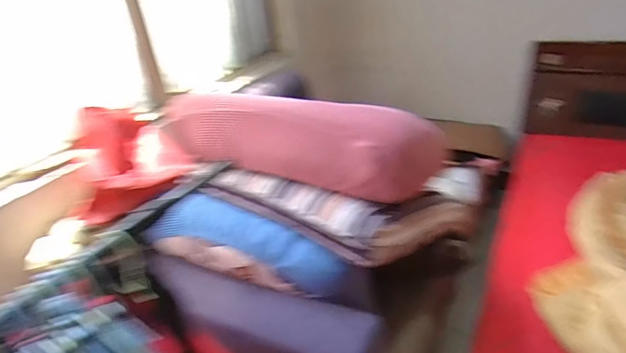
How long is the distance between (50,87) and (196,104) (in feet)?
2.078

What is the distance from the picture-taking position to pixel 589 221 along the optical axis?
149.6 centimetres

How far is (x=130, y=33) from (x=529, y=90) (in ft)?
6.888

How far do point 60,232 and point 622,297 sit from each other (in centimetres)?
159.1

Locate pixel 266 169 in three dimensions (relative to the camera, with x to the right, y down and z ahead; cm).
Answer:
(-11.9, -1.7, 106.9)

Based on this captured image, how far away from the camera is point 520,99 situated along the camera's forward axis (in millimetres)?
2421

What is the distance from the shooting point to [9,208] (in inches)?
49.17

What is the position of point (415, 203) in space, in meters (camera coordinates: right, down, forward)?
(0.285, 0.074, 1.155)

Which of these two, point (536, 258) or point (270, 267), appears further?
point (536, 258)

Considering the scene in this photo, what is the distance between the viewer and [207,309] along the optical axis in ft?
3.371

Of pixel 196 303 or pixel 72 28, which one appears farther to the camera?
pixel 72 28

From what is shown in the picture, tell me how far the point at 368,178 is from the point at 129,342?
562 mm

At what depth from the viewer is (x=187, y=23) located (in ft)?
6.499

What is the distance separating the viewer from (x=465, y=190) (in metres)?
1.941

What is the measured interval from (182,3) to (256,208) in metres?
1.322

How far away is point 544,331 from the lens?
1.116 meters

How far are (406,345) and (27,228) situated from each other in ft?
4.026

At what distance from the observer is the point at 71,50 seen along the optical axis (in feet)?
4.917

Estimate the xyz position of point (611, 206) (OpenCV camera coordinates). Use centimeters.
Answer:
(109.7, 10.8, 152.1)

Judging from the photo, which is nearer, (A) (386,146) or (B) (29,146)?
(A) (386,146)

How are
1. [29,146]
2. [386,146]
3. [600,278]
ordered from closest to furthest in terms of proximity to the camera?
[386,146], [600,278], [29,146]

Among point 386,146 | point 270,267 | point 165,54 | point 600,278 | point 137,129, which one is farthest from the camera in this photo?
point 165,54

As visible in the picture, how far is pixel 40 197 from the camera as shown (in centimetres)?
130.5
